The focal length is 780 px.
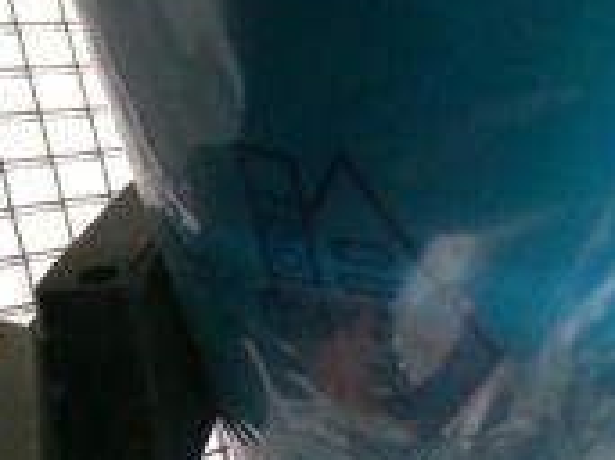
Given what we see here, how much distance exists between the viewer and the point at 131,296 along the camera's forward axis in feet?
0.261

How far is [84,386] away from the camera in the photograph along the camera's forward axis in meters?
0.084

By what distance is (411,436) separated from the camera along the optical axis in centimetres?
6.9

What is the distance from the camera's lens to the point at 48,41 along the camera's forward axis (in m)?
0.286

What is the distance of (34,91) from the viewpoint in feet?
0.920

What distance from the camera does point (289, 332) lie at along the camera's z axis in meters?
0.067

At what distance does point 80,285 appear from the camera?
81mm

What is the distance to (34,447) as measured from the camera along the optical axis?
0.219ft

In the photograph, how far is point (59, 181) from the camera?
0.278 metres
